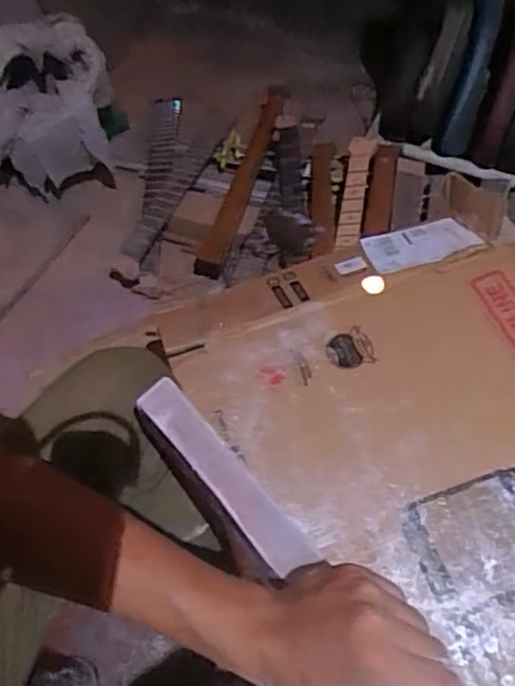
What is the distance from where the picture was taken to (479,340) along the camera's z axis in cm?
79.9

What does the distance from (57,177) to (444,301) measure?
2.935 feet

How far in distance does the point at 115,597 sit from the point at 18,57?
4.111ft

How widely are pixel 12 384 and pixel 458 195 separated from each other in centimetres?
89.8

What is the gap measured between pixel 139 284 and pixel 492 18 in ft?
2.946

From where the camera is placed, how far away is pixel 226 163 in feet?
4.793

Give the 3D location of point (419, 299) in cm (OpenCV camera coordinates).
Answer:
(21.5, -5.8, 84.3)

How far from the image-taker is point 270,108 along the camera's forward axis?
1436 mm

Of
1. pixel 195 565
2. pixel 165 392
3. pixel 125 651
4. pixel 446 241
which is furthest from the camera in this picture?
pixel 125 651

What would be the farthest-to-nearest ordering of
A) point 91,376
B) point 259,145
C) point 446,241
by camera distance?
point 259,145, point 446,241, point 91,376

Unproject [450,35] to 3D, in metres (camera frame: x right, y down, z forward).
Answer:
(0.399, -0.638, 1.323)

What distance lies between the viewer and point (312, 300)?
0.857 metres

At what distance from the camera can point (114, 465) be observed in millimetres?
604

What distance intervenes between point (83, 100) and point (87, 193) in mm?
231

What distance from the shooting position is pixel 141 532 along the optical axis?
42.1 centimetres

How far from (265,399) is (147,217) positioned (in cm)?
73.5

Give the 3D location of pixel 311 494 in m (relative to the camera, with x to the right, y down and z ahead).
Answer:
(0.063, 0.175, 0.726)

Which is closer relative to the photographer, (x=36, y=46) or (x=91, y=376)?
(x=91, y=376)

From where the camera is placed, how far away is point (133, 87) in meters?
1.572

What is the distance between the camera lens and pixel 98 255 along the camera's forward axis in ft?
4.662

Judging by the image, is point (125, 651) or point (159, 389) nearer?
point (159, 389)

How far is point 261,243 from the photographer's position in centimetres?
130.5

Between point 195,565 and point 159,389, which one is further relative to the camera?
point 159,389
